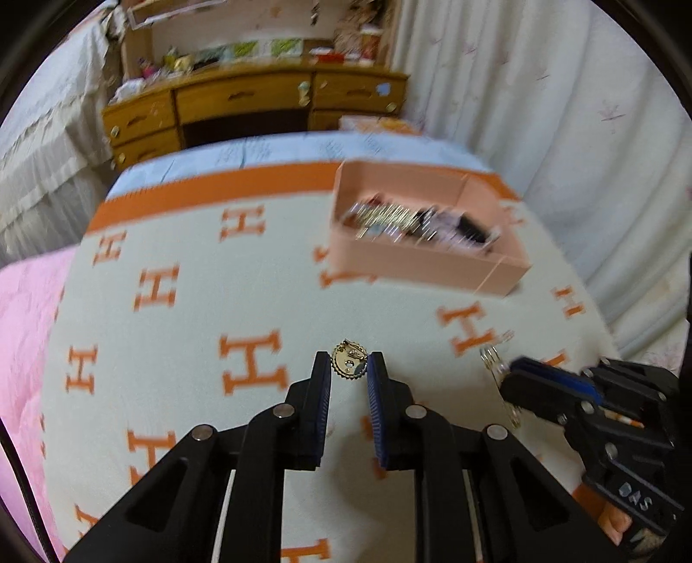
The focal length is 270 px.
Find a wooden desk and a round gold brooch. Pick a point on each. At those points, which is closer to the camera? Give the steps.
Wooden desk: at (242, 105), depth: about 70.6 cm
Round gold brooch: at (350, 362), depth: about 12.7 cm
Comparison: 12.7 < 70.6
Closer to the camera: round gold brooch
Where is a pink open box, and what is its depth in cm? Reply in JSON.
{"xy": [428, 265], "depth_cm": 20.7}
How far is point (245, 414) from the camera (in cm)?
15.2
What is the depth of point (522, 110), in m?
0.376
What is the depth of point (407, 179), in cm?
27.6
